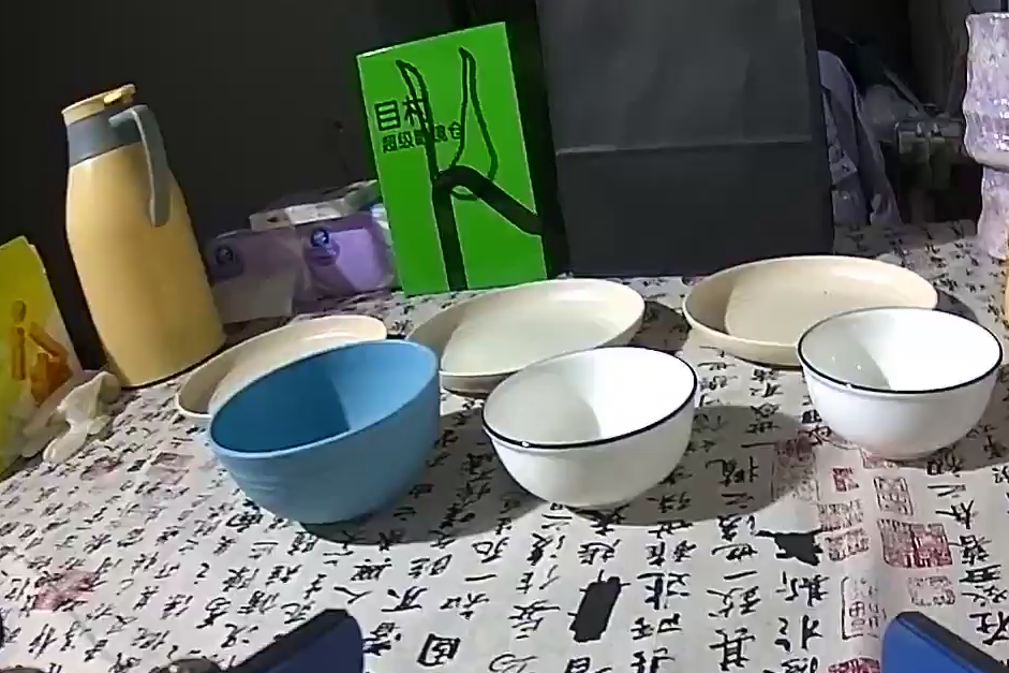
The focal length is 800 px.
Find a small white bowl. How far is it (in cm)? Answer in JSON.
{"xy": [578, 407], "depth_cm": 48.4}
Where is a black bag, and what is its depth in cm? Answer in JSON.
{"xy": [679, 48], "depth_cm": 67.5}
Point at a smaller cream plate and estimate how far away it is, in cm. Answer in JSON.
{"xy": [757, 310], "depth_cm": 66.5}
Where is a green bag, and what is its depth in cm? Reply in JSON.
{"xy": [459, 150], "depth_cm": 77.6}
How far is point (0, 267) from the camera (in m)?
0.632
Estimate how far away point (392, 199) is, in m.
0.815
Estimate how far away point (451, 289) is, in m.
0.849
